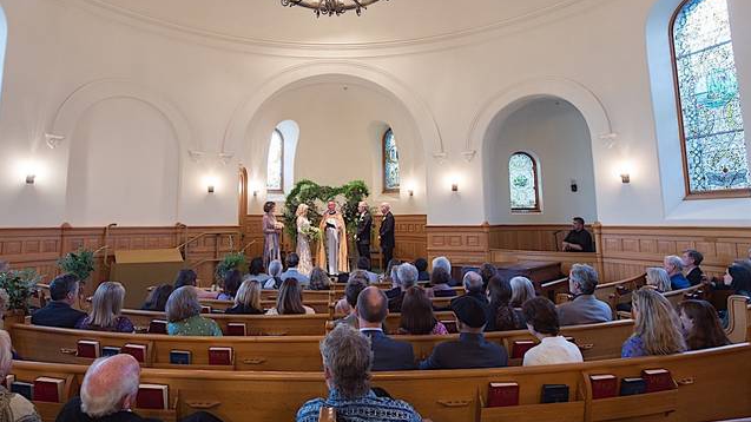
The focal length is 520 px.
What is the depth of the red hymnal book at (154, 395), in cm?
258.6
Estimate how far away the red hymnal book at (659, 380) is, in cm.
279.5
